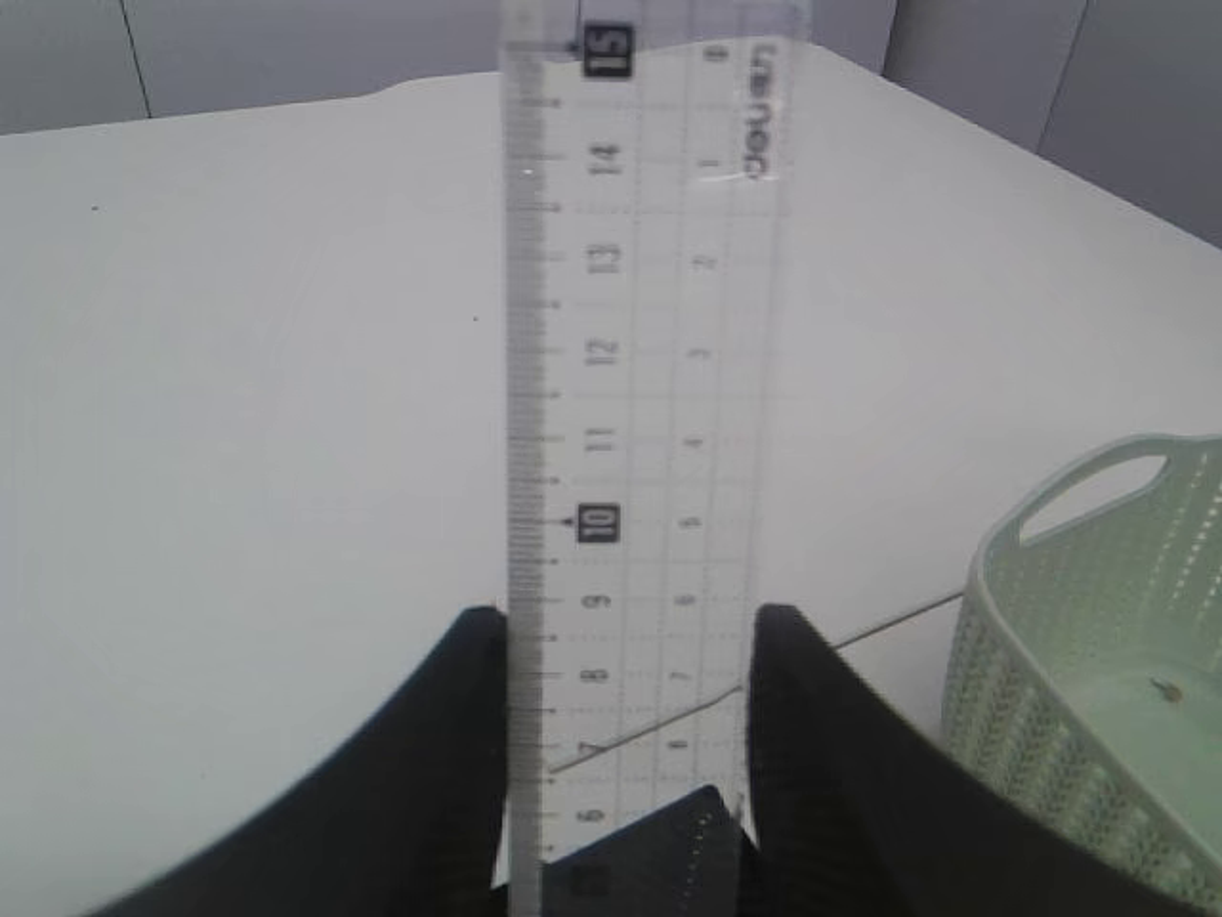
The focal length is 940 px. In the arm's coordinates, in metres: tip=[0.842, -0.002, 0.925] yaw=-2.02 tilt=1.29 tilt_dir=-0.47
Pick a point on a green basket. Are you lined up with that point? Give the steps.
Green basket: pixel (1083, 679)
Where the gripper would land if lowered straight down: (631, 674)
Gap right in the image ≈ 0.175 m
Gap up in the image ≈ 0.136 m
Image right, in the arm's axes = (cos(yaw), sin(yaw)) = (cos(-2.02), sin(-2.02)) = (-0.434, -0.901)
Image up, in the arm's axes = (-sin(yaw), cos(yaw)) = (0.901, -0.434)
Move = gap right × image right + gap up × image up = 0.175 × (-0.434, -0.901) + 0.136 × (0.901, -0.434) = (0.047, -0.217) m
New position = tip + move = (0.842, -0.002) + (0.047, -0.217) = (0.889, -0.219) m
Length of the move = √(0.047² + (-0.217)²) = 0.222 m
Lined up (within 0.02 m)? 0.222 ≥ 0.02, so no
